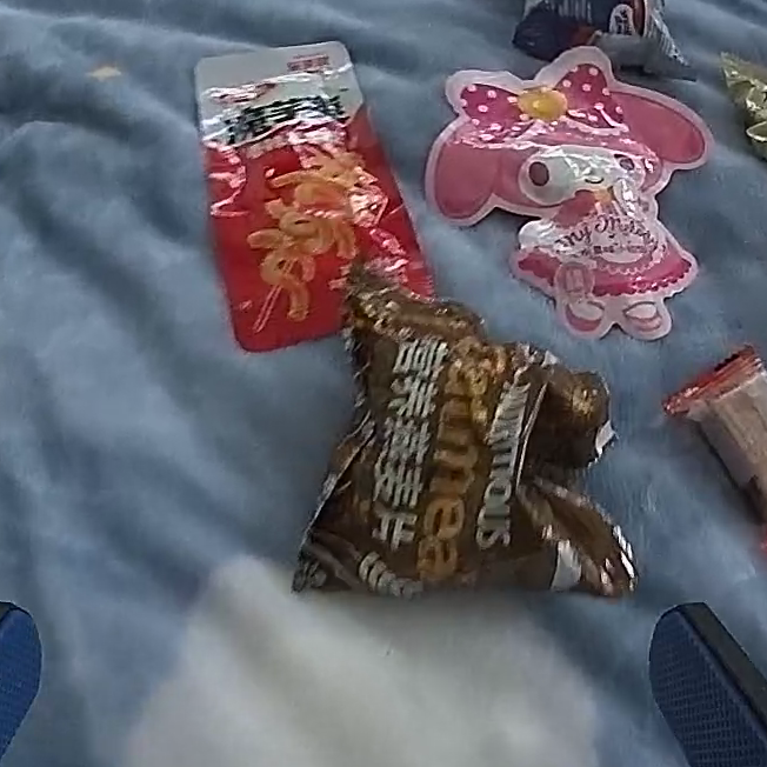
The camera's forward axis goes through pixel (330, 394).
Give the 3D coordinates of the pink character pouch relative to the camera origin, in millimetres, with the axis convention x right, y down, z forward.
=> (79, -67, 222)
